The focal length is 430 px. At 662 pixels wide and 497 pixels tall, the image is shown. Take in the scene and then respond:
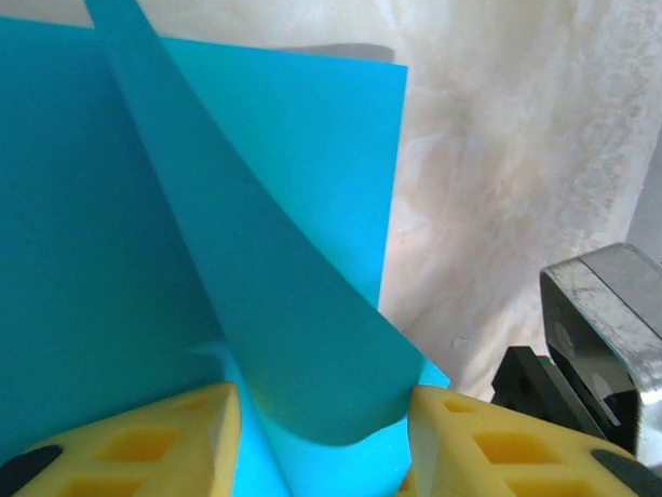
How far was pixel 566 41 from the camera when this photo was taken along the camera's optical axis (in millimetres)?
192

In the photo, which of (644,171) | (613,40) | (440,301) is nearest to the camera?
(440,301)

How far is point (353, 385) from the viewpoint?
84mm

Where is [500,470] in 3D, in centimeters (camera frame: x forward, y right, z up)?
(6.1, 2.4, -3.2)

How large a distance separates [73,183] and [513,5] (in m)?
0.151

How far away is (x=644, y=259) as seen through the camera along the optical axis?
4.20 inches

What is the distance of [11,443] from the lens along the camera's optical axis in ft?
0.209

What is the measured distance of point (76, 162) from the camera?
2.35 inches

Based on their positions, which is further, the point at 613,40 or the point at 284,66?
the point at 613,40

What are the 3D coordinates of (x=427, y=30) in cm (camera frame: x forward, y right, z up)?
(11.4, 2.6, 5.9)

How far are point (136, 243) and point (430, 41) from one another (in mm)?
95

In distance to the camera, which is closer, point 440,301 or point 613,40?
point 440,301

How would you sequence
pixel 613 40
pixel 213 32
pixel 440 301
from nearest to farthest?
pixel 213 32
pixel 440 301
pixel 613 40

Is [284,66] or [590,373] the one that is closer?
[284,66]

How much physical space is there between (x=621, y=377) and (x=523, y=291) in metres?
0.161

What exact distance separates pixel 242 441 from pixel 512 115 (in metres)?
0.154

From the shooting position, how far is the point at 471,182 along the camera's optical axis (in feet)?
0.525

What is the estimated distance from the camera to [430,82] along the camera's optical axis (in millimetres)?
123

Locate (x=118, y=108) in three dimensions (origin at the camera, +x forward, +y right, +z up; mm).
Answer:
(61, -31, 20)

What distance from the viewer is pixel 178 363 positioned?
8.0cm

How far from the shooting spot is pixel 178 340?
0.260 feet

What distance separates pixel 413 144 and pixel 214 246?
3.08 inches

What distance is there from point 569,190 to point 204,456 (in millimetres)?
268
